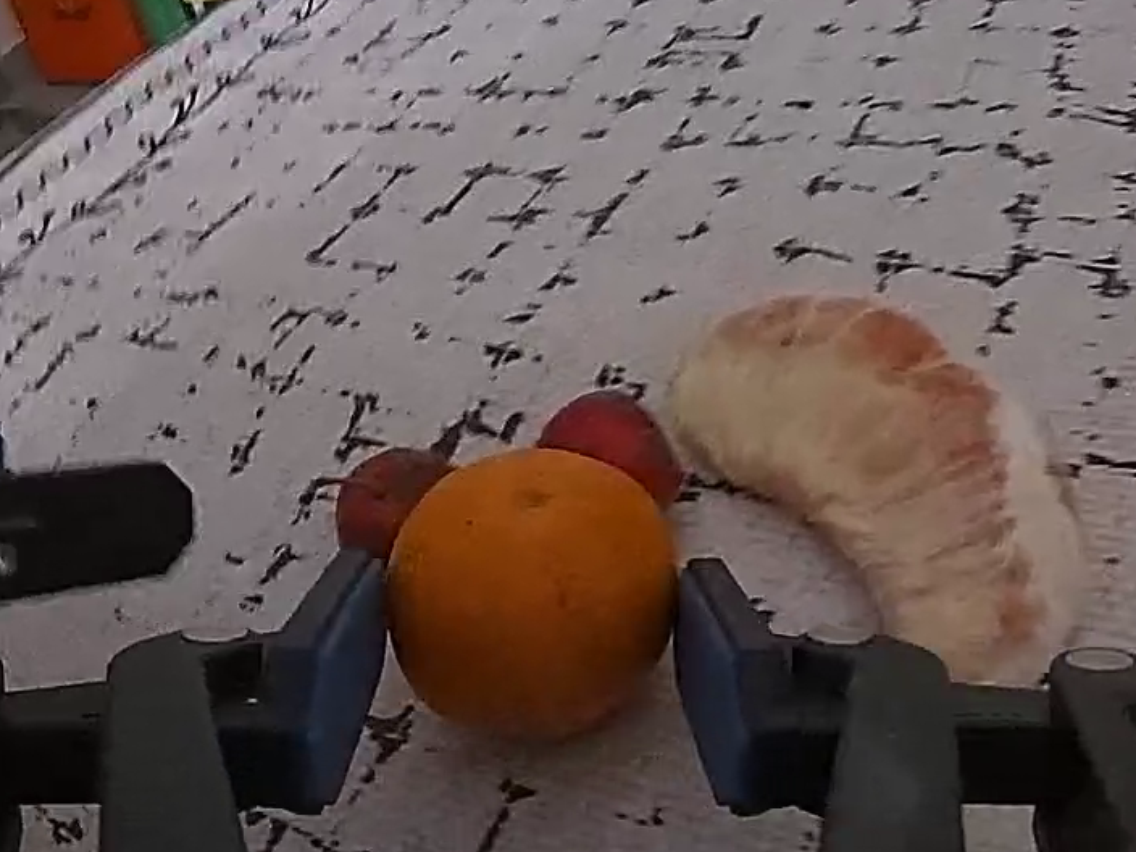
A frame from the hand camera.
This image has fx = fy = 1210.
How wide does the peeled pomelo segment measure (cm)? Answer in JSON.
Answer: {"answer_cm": 3.6}
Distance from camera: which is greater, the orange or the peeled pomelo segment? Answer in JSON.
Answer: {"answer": "peeled pomelo segment"}
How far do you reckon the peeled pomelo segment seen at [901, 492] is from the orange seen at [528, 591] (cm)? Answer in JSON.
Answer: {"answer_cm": 7.3}
